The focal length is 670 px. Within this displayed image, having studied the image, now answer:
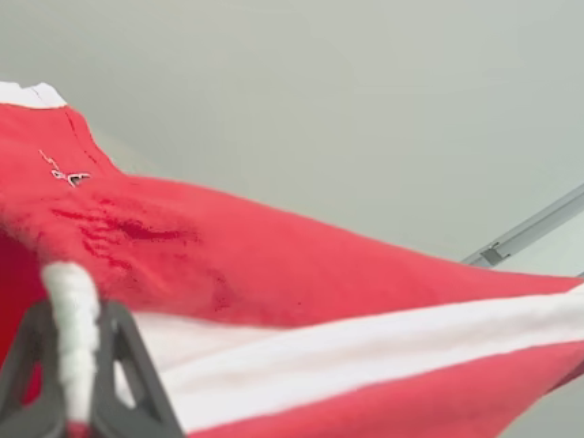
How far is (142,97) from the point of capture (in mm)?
831

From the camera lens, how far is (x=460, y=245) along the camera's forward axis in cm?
138.5

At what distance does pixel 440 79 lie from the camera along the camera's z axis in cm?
103.8

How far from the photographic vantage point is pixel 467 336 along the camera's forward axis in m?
0.216

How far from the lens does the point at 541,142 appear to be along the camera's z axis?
1248 millimetres

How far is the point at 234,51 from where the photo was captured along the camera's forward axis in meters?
0.847

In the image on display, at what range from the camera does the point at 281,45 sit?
0.872 metres

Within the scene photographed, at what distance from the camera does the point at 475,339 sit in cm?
22.0
